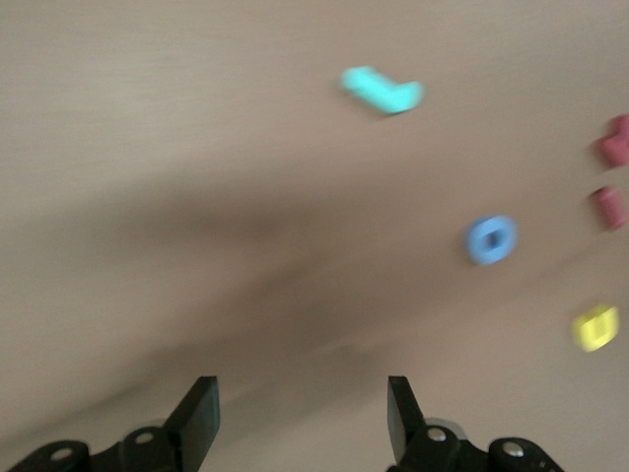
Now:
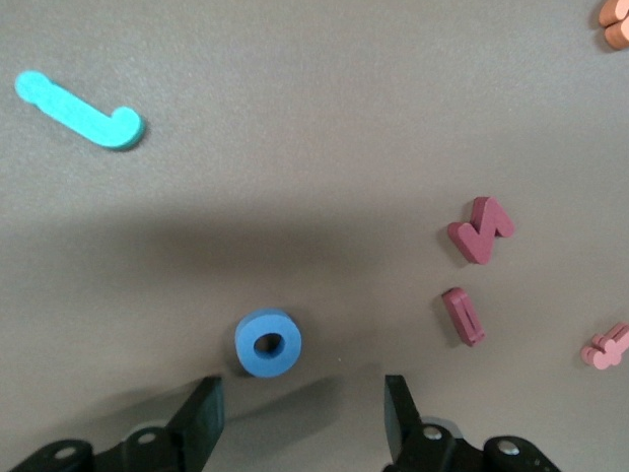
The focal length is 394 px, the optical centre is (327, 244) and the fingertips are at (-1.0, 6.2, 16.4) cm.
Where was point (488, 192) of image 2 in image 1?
[626, 110]
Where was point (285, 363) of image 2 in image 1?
[502, 253]
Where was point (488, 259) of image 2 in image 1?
out of view
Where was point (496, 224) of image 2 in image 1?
out of view
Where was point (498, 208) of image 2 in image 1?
out of view
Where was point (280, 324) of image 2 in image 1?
[501, 224]
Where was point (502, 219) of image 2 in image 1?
out of view
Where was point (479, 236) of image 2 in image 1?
[621, 145]
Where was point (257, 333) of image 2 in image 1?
[485, 231]
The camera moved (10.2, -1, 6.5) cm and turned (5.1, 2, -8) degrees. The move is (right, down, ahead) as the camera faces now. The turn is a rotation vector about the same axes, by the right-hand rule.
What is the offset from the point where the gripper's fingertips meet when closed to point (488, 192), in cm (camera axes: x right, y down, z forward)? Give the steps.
Match in image 1: (626, 110)
Lens distortion: small
With the camera's turn undone = (626, 110) rotated by (-5.1, -2, 8) degrees = (612, 190)
Shift in x = 612 − 488 = 124 px
Pixels from centre = 612 − 327 = 285 px
Depth = (focal length × move right − pixels from centre × move ahead) / shift = (394 × 10.2 − 285 × 6.5) / 124 = (4018.8 − 1852.5) / 124 = 2166.3 / 124 = 17.5 cm
Right of the camera = (x − centre x) × depth / focal length = (488 − 327) × 17.5 / 394 = 7.2 cm
Down from the camera = (y − centre y) × depth / focal length = (192 − 244) × 17.5 / 394 = -2.3 cm
Offset = (right, down, depth) − fingertips = (7.2, -2.3, 17.5) − (-1.0, 6.2, 16.4) = (8.2, -8.5, 1.1) cm
Is that point where the fingertips would close? no
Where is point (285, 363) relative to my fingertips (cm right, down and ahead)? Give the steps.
Match in image 1: (502, 253)
Lens distortion: small
With the camera's turn undone = (502, 253) rotated by (-5.1, -2, 8) degrees = (482, 311)
Shift in x = 482 − 285 = 197 px
Pixels from centre = 482 − 327 = 155 px
Depth = (focal length × move right − pixels from centre × move ahead) / shift = (394 × 10.2 − 155 × 6.5) / 197 = (4018.8 − 1007.5) / 197 = 3011.3 / 197 = 15.3 cm
Right of the camera = (x − centre x) × depth / focal length = (285 − 327) × 15.3 / 394 = -1.6 cm
Down from the camera = (y − centre y) × depth / focal length = (363 − 244) × 15.3 / 394 = 4.6 cm
Offset = (right, down, depth) − fingertips = (-1.6, 4.6, 15.3) − (-1.0, 6.2, 16.4) = (-0.6, -1.6, -1.1) cm
Is that point where the fingertips would close? maybe
